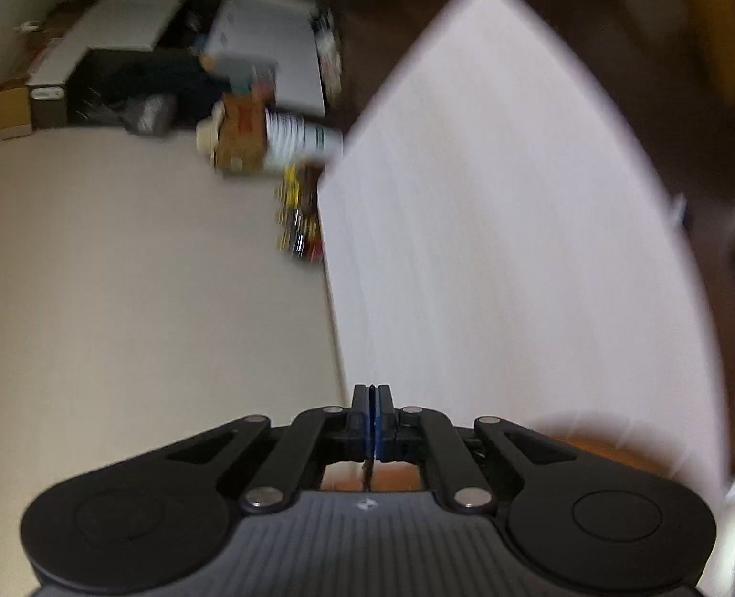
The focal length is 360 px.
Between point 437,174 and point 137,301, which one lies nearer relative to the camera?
point 437,174

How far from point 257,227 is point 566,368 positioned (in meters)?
1.757

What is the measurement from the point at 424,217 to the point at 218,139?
5.432 ft

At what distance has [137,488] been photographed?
4.7cm

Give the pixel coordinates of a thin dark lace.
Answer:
(367, 472)

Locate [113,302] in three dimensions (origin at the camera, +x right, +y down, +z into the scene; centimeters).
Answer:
(-112.5, 0.2, 127.7)

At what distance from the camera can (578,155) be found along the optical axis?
0.164 meters

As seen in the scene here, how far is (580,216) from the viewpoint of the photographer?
0.167 m

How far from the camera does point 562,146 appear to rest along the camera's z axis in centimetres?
17.3

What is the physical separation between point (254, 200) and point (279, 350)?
2.723ft

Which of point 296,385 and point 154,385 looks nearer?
point 154,385

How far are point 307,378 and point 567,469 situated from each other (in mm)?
1601

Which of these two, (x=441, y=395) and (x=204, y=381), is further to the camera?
(x=204, y=381)

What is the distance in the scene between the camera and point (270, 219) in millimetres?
1795

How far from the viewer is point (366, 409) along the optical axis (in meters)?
0.103

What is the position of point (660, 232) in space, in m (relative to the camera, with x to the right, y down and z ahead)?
(0.140, -0.034, 0.125)

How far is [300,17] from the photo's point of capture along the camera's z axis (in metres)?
2.263

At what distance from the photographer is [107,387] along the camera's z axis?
1.140 meters
